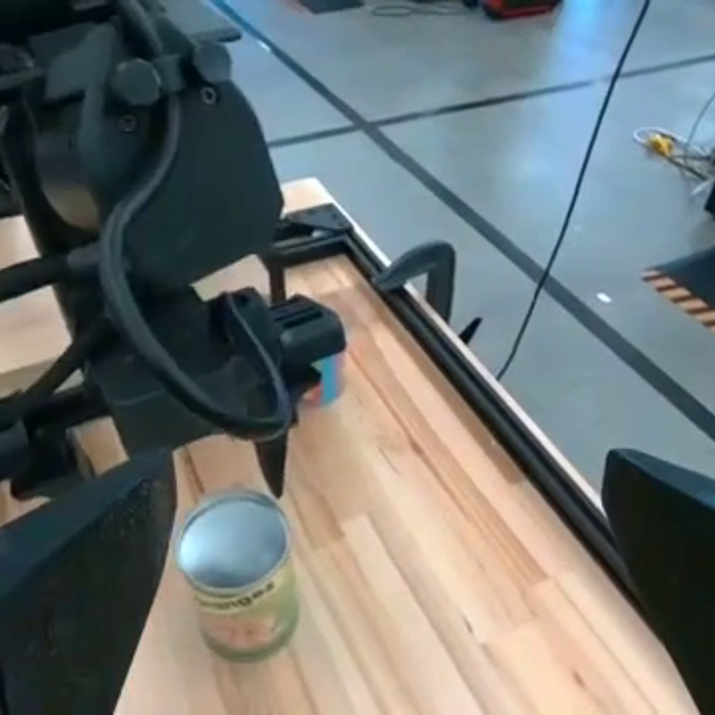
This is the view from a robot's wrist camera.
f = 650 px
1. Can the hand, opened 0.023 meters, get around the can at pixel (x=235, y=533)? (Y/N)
N.
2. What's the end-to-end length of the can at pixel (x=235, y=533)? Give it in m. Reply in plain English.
It's about 0.111 meters long.
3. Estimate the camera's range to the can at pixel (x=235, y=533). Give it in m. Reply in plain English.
Close to 0.382 meters.
